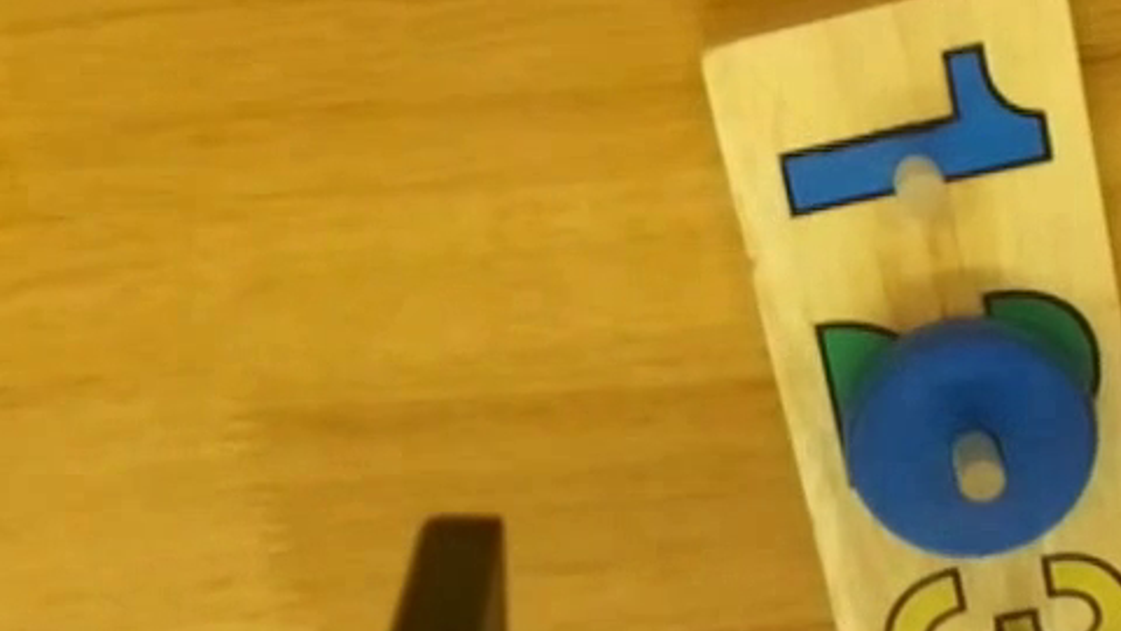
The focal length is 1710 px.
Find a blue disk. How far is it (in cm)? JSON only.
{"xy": [970, 377], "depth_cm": 25.4}
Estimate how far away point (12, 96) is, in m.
0.270
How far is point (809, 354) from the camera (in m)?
0.269
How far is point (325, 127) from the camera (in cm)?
26.9
